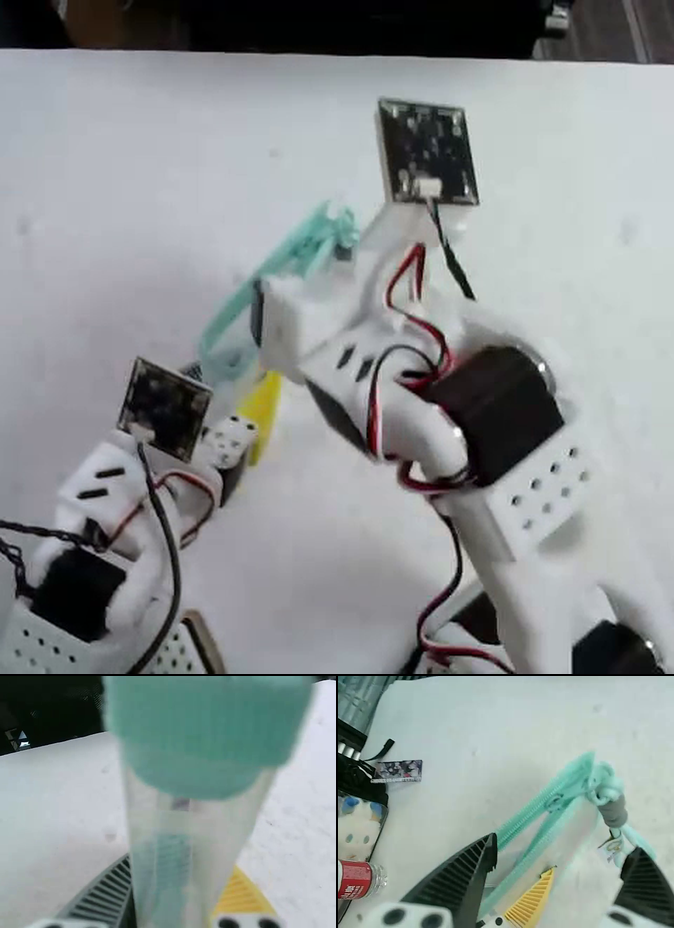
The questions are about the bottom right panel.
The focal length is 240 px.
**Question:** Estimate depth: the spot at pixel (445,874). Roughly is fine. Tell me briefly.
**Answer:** The camera is 98 millimetres from the spot at pixel (445,874).

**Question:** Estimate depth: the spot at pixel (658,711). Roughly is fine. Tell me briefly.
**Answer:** The camera is 326 millimetres from the spot at pixel (658,711).

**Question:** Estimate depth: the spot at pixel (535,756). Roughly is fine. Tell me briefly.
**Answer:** The camera is 389 millimetres from the spot at pixel (535,756).

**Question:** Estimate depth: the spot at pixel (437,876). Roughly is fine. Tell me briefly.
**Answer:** The camera is 97 millimetres from the spot at pixel (437,876).

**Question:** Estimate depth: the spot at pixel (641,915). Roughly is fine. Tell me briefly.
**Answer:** The camera is 72 millimetres from the spot at pixel (641,915).

